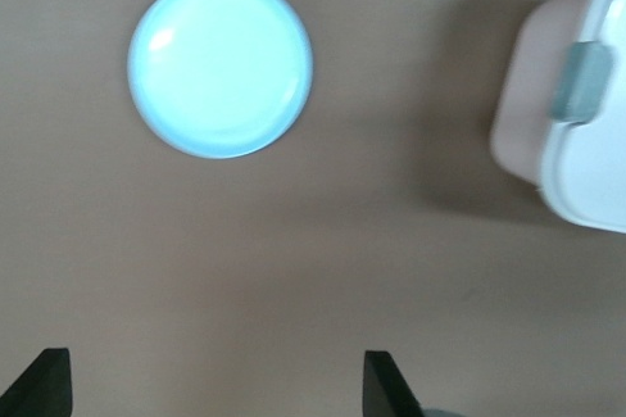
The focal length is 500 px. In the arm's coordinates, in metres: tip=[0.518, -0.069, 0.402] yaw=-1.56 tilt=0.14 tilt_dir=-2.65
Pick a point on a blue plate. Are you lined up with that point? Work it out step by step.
Blue plate: pixel (219, 63)
Spot straight below the gripper: (214, 169)
Error right in the picture ≈ 0.009 m
Error up in the picture ≈ 0.116 m
Picture right, in the arm's axes = (cos(yaw), sin(yaw)) = (cos(-1.56), sin(-1.56)) = (0.011, -1.000)
Picture up, in the arm's axes = (-sin(yaw), cos(yaw)) = (1.000, 0.011)
Move = error right × picture right + error up × picture up = 0.009 × (0.011, -1.000) + 0.116 × (1.000, 0.011) = (0.116, -0.008) m
Target = tip + move = (0.518, -0.069) + (0.116, -0.008) = (0.634, -0.077) m
Distance to move = √(0.116² + (-0.008)²) = 0.116 m
Lined up (within 0.02 m)? 0.116 ≥ 0.02, so no
